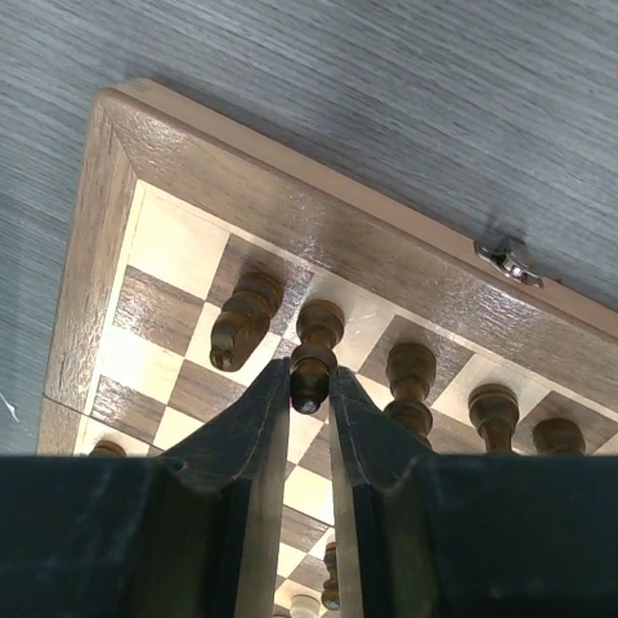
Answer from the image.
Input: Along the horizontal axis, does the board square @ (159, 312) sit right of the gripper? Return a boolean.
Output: false
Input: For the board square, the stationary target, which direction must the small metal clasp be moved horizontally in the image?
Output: left
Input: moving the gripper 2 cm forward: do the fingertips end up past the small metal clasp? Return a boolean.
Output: false
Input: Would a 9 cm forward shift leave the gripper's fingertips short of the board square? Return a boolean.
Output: false
